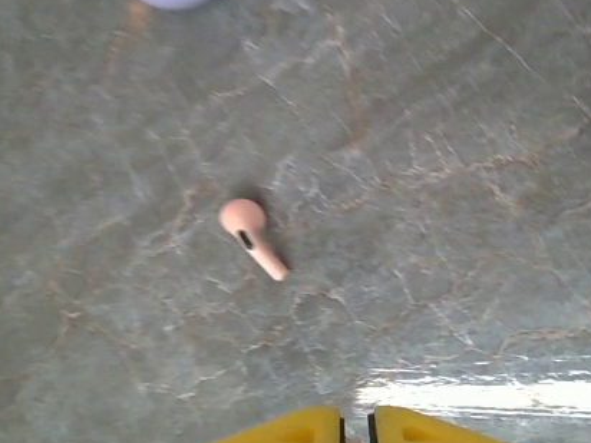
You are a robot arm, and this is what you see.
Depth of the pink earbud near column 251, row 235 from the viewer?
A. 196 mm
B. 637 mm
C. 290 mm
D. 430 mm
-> A. 196 mm
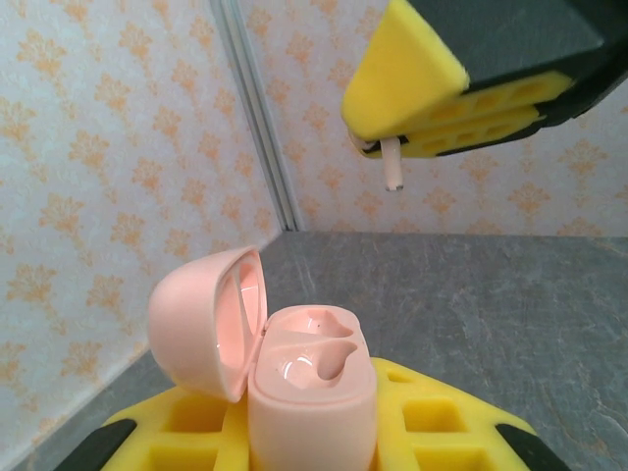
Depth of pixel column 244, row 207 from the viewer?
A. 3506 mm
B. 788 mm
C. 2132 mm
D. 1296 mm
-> B. 788 mm
